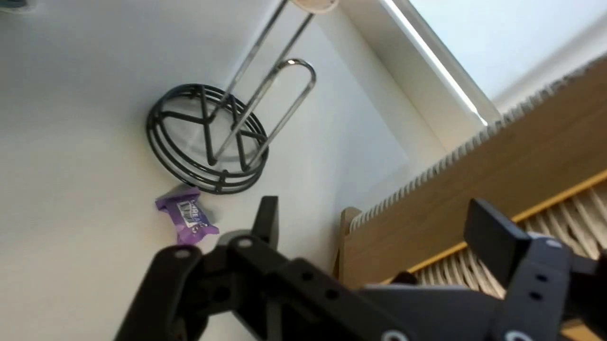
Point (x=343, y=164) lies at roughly 0.655 m from the camera.
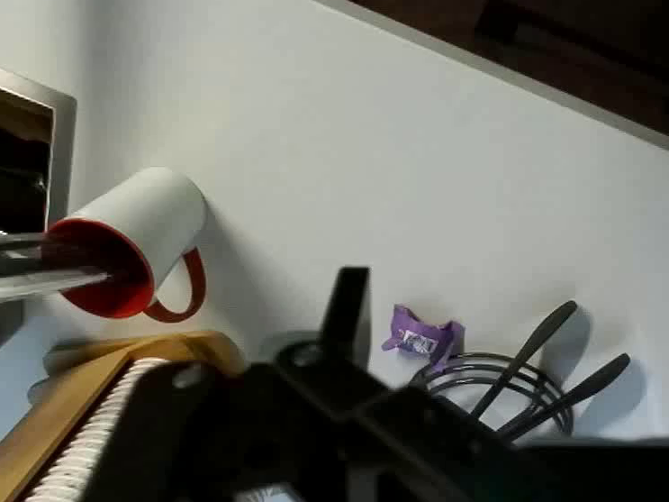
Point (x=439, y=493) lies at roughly 0.080 m from the camera.
